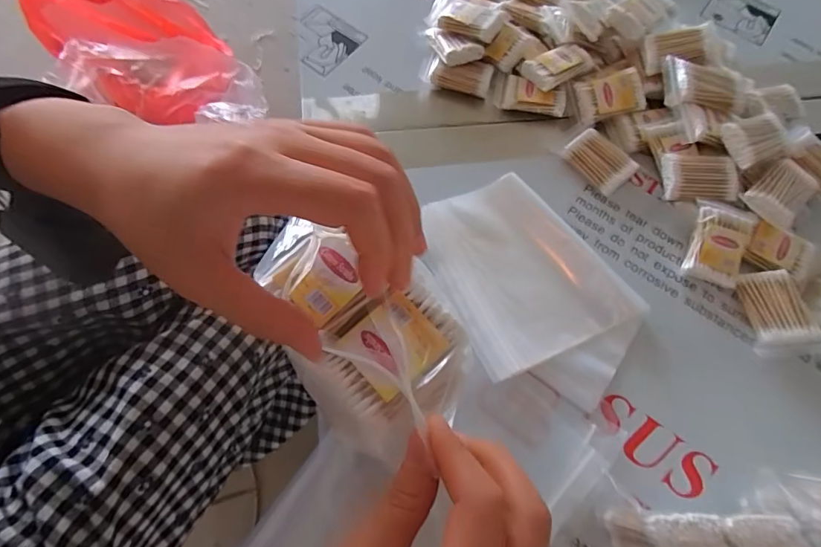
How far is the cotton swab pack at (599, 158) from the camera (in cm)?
51.6
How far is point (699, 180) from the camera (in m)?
0.482
